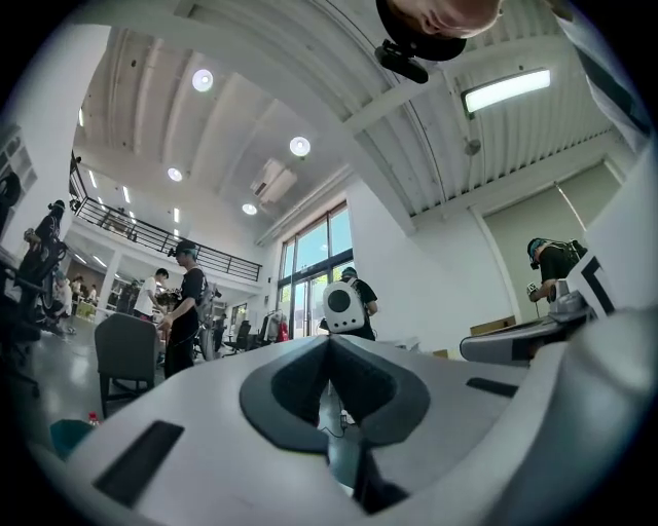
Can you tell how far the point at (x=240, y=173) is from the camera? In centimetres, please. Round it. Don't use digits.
Four hundred sixty centimetres
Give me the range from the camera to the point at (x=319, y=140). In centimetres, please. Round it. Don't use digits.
Three hundred seventy-five centimetres
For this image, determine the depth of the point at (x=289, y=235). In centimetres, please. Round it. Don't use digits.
Five hundred seventy-six centimetres
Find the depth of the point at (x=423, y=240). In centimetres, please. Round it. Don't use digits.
Two hundred thirty-one centimetres
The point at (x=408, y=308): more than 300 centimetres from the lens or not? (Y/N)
N
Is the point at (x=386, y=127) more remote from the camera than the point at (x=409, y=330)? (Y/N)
N
